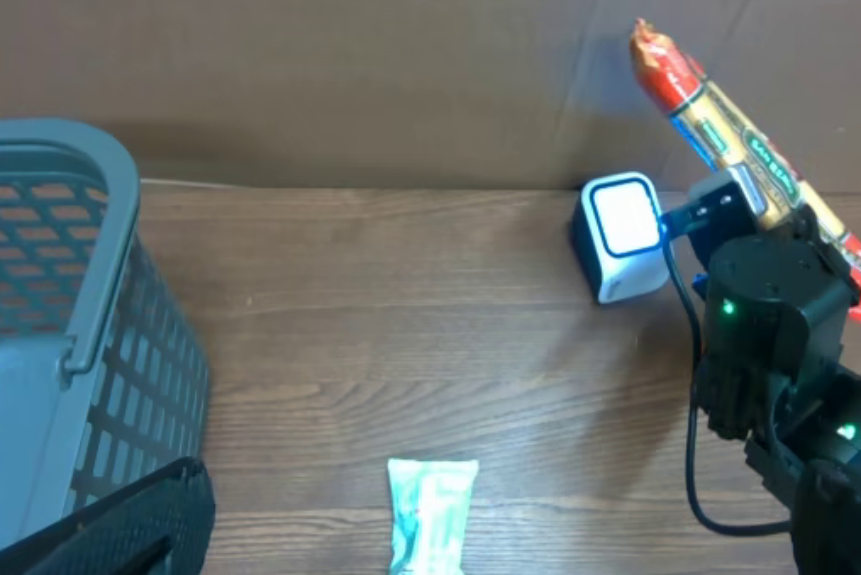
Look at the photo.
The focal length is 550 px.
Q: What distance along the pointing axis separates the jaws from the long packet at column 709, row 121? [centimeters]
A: 38.0 centimeters
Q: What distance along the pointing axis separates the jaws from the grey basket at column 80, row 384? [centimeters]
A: 17.2 centimeters
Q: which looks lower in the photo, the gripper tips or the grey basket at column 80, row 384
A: the gripper tips
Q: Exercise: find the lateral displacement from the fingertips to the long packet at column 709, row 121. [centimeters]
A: 16.7 centimeters to the right
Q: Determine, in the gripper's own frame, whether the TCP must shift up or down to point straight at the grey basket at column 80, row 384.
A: down
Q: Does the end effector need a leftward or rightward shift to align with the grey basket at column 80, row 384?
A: left
